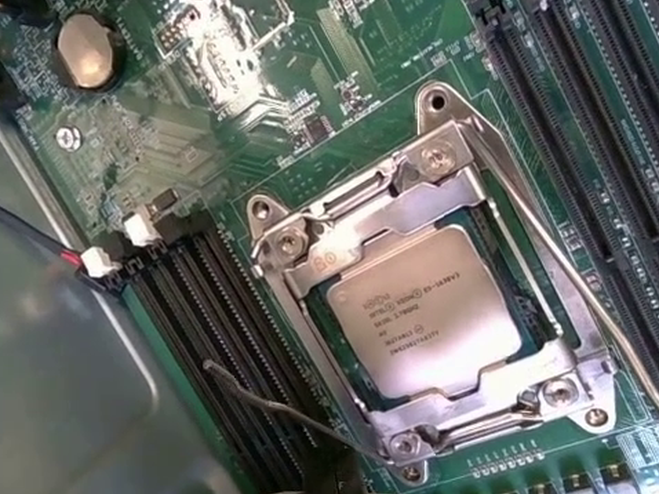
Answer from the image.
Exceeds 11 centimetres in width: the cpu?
No
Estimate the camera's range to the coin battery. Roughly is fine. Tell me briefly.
The depth is 16 centimetres.
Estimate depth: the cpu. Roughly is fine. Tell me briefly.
The cpu sits about 15 centimetres away.
